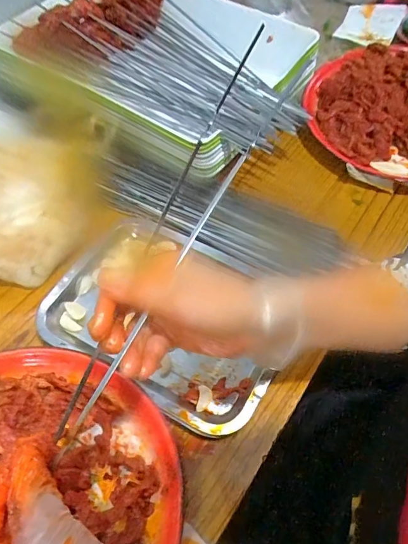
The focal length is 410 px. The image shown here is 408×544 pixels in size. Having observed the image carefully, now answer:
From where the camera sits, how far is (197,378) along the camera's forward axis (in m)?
0.418

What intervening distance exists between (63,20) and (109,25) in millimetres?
70

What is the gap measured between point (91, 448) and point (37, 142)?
0.381m

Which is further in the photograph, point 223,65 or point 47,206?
point 223,65

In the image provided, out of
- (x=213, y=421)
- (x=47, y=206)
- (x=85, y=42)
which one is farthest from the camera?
(x=85, y=42)

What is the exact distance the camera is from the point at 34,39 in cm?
57.5

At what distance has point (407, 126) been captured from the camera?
1.991 ft

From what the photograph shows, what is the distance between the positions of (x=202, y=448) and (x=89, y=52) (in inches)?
21.15

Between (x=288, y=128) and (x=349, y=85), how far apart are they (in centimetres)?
15.0

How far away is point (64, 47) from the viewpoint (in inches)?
23.09

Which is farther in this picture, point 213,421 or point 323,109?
point 323,109

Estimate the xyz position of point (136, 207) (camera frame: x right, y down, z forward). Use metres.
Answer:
(-0.087, -0.081, 0.552)

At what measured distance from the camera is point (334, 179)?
0.601m

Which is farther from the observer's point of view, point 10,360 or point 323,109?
point 323,109

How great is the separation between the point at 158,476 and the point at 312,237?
0.343 metres

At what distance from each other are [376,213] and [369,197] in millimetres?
30

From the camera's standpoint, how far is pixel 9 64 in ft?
2.006

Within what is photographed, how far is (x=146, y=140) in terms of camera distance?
536 millimetres

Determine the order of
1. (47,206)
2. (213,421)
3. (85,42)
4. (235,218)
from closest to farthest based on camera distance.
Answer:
(213,421) < (47,206) < (235,218) < (85,42)

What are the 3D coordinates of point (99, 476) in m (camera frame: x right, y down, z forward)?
(-0.097, 0.189, 0.367)

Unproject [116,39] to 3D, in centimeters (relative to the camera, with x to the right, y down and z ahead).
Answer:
(-12.5, -33.1, 64.0)

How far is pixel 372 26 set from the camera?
80.5 cm

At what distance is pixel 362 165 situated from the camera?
0.600m
